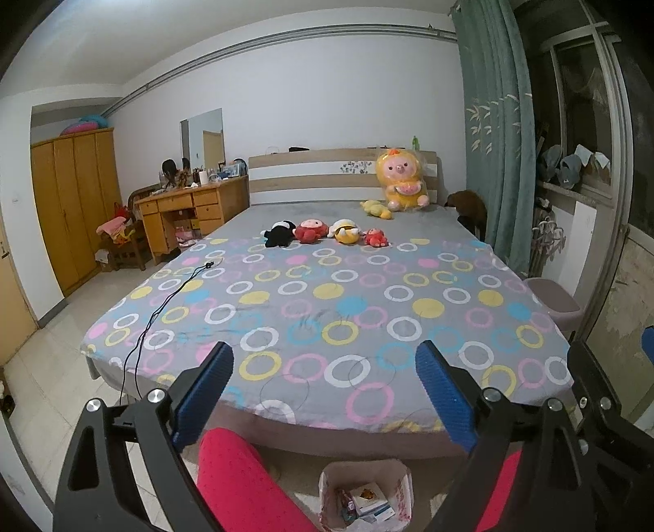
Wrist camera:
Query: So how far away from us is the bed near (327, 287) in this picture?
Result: About 0.92 m from the camera.
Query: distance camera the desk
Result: It's 2.02 m away.
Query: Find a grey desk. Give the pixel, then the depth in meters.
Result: This image doesn't seem to have a grey desk in it.
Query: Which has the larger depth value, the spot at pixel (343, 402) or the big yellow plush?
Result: Looks like the big yellow plush.
